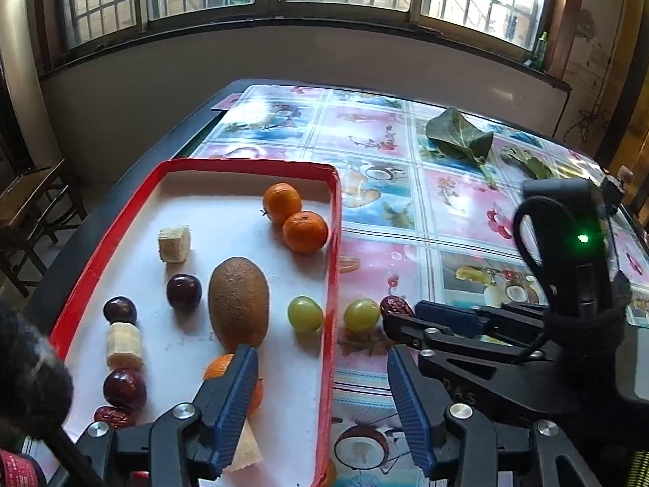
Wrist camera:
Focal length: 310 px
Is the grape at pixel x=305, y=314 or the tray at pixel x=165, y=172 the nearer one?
grape
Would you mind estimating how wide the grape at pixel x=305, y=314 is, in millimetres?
23
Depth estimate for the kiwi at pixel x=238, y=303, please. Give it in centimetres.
17.3
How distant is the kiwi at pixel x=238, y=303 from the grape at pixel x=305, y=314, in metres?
0.045
